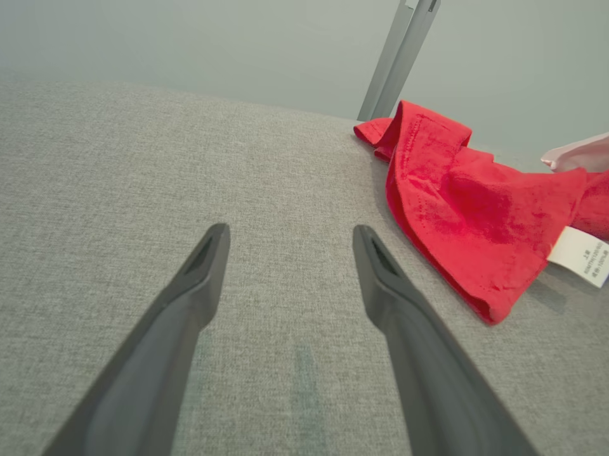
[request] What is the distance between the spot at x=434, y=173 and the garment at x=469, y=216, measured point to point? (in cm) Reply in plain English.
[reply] Taking depth into account, the spot at x=434, y=173 and the garment at x=469, y=216 are 3.9 centimetres apart.
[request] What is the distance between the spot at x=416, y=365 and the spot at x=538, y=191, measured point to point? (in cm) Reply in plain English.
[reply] Taking depth into account, the spot at x=416, y=365 and the spot at x=538, y=191 are 19.6 centimetres apart.
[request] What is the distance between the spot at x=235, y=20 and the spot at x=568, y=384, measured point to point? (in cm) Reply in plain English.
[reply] Taking depth into account, the spot at x=235, y=20 and the spot at x=568, y=384 are 62.6 centimetres apart.
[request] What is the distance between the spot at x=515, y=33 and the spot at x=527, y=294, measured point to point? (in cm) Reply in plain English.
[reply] Taking depth into account, the spot at x=515, y=33 and the spot at x=527, y=294 are 62.0 centimetres apart.
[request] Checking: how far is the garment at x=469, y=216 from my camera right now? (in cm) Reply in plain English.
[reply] From where the picture was taken, the garment at x=469, y=216 is about 22.5 centimetres away.
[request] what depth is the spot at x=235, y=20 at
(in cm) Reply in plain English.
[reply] From where the picture was taken, the spot at x=235, y=20 is about 51.9 centimetres away.
